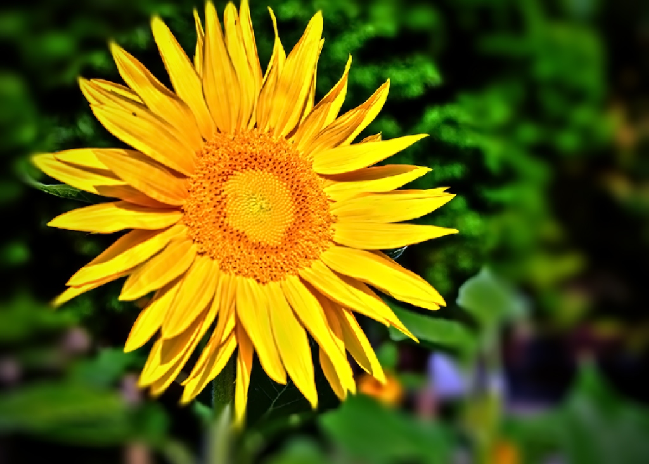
> i wonder if the yellow petal at (115, 218) is wider than 0.86 in
no
> How wide is the orange disc floret, for grasping purposes, in inches? Roughly is fine.
2
> Which is closest to the camera between the yellow-orange blurred flower at (382, 388) and the orange disc floret?
orange disc floret
> What's the camera depth reading for the green leaf at (433, 330), in inches? Roughly is fine.
20
